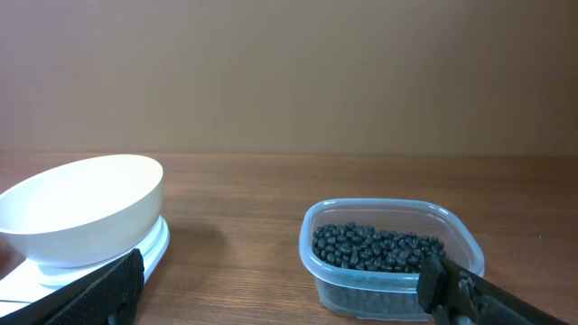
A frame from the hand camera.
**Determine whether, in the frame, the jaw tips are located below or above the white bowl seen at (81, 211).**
below

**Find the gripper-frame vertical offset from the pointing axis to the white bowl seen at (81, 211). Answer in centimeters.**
14.2 cm down

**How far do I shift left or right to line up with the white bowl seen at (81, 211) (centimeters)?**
26.4 cm left

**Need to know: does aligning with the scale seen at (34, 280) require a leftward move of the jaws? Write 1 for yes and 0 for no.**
1

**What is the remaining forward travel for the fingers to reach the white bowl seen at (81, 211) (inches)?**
9.4 in

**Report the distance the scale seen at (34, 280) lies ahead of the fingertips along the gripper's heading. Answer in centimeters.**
15.7 cm

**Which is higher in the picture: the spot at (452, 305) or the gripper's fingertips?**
the gripper's fingertips

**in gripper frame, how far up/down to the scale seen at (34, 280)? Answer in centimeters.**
17.4 cm down

